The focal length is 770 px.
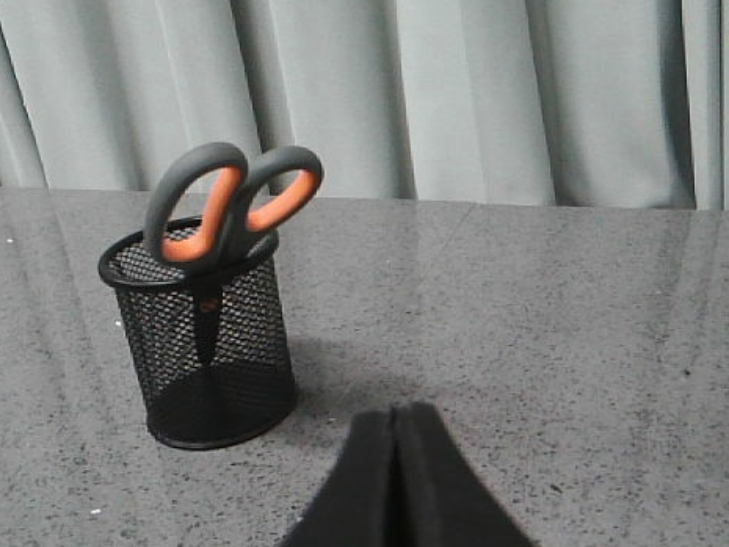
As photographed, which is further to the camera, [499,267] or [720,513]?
[499,267]

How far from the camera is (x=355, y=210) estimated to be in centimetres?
69.7

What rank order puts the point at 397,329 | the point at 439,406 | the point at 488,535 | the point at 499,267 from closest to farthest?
the point at 488,535 → the point at 439,406 → the point at 397,329 → the point at 499,267

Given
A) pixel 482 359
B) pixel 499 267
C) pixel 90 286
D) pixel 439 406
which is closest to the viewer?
pixel 439 406

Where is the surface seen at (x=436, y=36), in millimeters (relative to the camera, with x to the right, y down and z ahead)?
(62, -203, 653)

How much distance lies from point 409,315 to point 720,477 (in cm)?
22.0

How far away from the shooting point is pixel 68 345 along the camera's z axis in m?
0.517

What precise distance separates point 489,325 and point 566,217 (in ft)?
0.619

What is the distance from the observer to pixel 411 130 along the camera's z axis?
708 millimetres

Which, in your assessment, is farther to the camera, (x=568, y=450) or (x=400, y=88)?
(x=400, y=88)

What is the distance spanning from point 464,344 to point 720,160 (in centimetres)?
31.6

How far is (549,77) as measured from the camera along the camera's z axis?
2.181ft

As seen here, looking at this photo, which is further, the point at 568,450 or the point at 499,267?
the point at 499,267

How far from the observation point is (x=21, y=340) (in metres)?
0.532

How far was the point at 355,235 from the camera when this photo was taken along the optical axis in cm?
64.2

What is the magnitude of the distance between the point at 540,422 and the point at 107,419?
0.768 feet

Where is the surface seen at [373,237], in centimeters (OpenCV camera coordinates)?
(0.8, -3.0, 63.4)

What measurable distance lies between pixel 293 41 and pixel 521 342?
0.380 meters

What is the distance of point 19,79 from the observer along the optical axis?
0.822 metres

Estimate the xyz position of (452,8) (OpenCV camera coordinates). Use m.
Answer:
(0.073, -0.221, 0.634)

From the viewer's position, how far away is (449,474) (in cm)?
9.1

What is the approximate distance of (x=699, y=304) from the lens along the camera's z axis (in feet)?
1.564

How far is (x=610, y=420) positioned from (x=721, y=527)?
0.080 m
